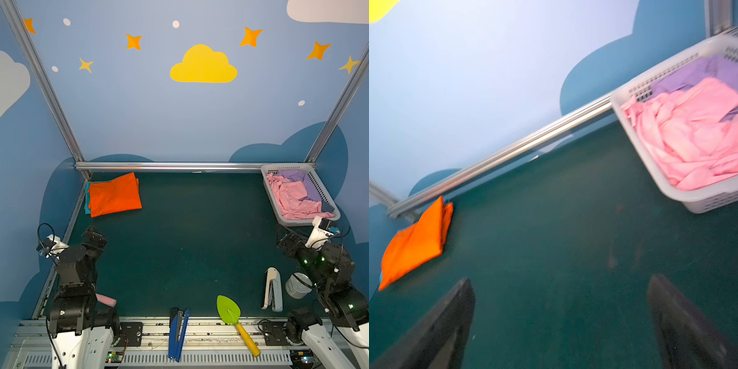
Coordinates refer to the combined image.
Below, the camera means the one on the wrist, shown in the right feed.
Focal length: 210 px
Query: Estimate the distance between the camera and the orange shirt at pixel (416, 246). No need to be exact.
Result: Close to 648 mm.
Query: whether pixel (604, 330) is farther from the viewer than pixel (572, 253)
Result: no
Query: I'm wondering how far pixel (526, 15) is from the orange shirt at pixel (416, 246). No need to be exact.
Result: approx 670 mm
